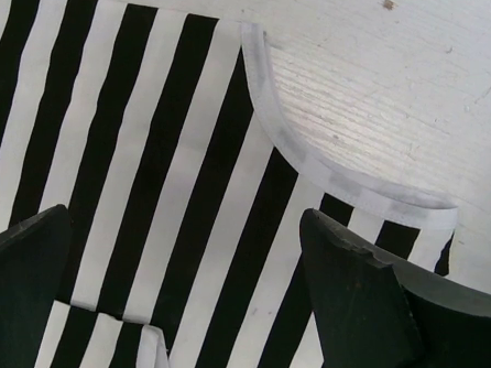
<question>If the hand keeps moving straight where it points, how far until the fingertips are level with the striped fabric @ <11, 95>?
a. 51.4 centimetres
b. 6.9 centimetres
c. 26.4 centimetres
d. 13.5 centimetres</question>
<answer>d. 13.5 centimetres</answer>
<question>How should I move, left or right, to get my gripper in line with the striped fabric @ <11, 95>?
a. right
b. left</question>
<answer>b. left</answer>
